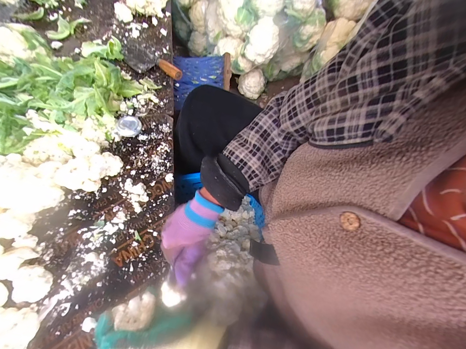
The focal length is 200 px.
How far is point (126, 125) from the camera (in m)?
0.552
